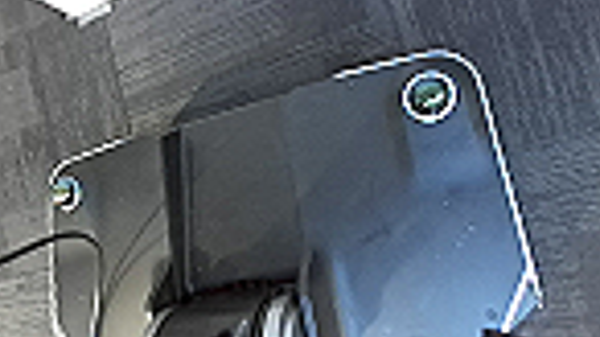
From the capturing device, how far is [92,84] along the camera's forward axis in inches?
35.28

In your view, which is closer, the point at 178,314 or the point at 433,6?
the point at 178,314

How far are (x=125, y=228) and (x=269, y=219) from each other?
215mm

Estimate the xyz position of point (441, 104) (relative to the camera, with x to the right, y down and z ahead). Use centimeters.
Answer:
(15.2, -6.8, 38.4)

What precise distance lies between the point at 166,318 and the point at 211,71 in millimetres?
545

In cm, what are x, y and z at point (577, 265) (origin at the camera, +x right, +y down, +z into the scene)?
(45.0, 15.7, 57.4)

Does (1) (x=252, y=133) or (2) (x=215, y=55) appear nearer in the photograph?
(1) (x=252, y=133)

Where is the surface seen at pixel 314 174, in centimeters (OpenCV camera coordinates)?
(1.7, 0.8, 43.2)

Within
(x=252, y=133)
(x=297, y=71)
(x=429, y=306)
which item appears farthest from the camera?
(x=297, y=71)

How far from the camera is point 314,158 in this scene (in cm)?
43.5

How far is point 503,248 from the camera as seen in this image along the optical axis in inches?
14.07

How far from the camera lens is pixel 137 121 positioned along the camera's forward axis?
85.4 centimetres

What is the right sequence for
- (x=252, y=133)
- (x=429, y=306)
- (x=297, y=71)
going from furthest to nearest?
(x=297, y=71)
(x=252, y=133)
(x=429, y=306)

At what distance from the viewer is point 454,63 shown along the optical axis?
0.391 metres

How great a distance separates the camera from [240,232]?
1.598 ft

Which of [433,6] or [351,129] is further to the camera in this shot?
[433,6]

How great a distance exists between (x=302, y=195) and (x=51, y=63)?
2.848 feet

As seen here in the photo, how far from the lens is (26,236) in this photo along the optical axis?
96.3cm

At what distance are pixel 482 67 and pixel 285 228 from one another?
450 mm

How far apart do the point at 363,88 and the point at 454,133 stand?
0.114 metres

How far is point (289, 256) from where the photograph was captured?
1.503ft

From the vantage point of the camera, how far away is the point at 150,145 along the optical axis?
1.712 feet

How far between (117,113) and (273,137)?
56.0 centimetres
